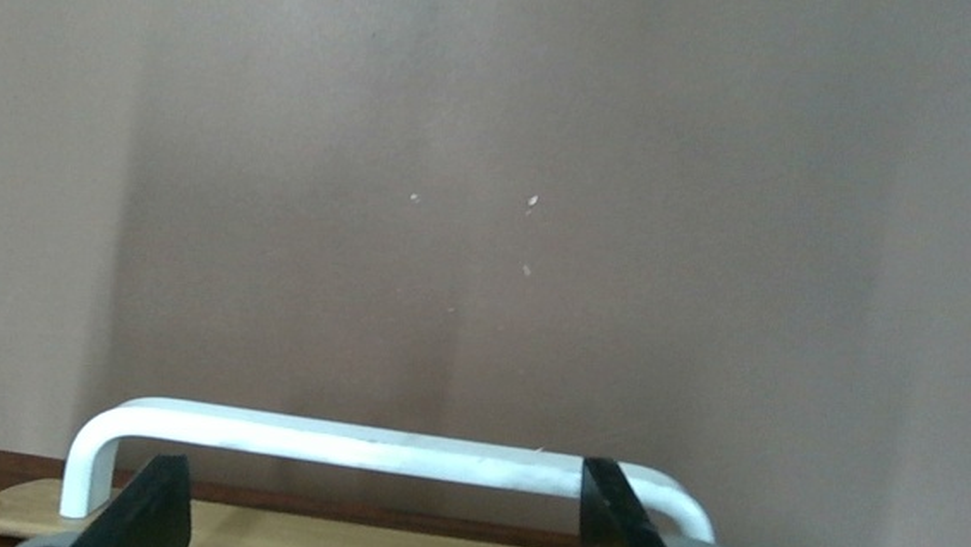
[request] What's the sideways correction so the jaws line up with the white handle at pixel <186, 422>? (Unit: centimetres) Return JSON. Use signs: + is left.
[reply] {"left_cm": 5.4}
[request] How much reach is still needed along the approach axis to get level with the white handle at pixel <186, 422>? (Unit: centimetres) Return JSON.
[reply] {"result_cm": 1.4}
